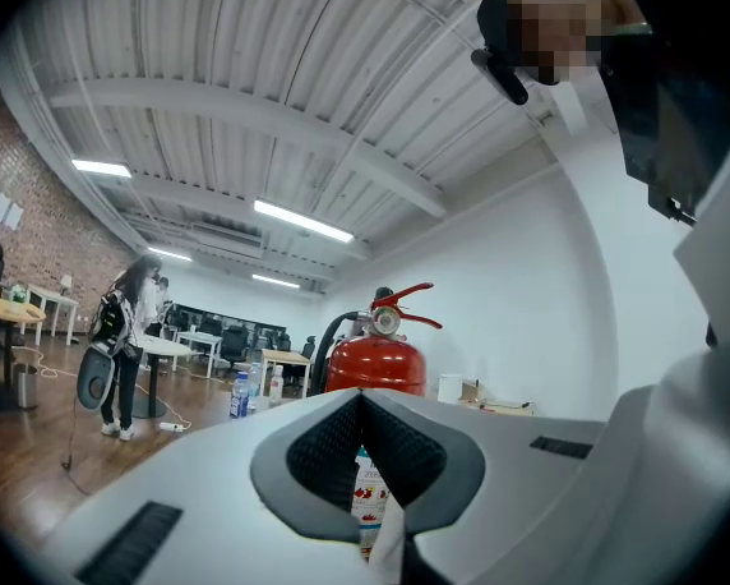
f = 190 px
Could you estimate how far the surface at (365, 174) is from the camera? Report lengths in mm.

Around 1723 mm.

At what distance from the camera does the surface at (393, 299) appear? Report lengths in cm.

Around 26.5 cm.

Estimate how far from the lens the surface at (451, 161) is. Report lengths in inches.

Around 69.7 in.

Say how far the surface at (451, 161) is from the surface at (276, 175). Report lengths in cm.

Around 212.0 cm.

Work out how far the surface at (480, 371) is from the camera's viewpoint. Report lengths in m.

Around 1.651 m.

